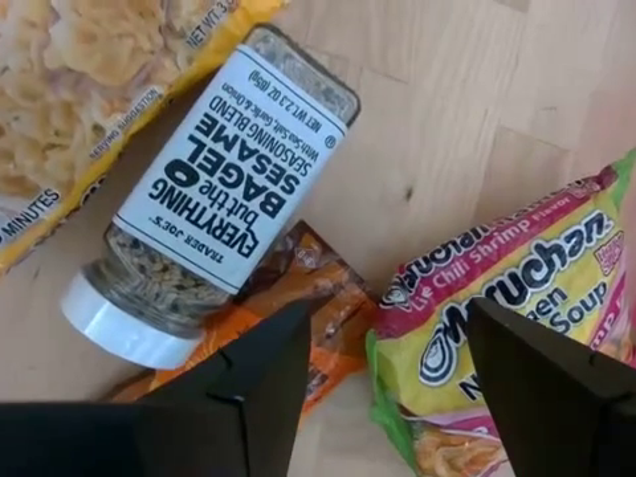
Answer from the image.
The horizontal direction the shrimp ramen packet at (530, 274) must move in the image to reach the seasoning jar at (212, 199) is left.
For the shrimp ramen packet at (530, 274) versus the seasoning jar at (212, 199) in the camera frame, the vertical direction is down.
